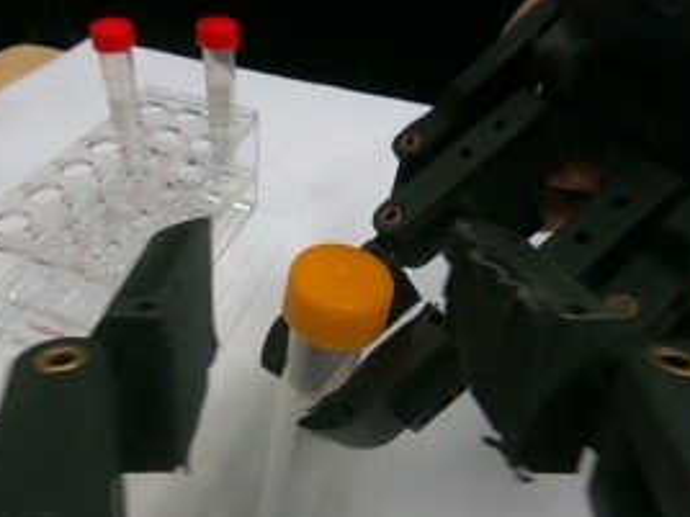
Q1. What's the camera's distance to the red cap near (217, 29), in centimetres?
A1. That's 28.4 cm.

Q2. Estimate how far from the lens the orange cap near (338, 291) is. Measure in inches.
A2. The depth is 4.1 in.

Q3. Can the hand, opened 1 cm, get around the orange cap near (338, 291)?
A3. No

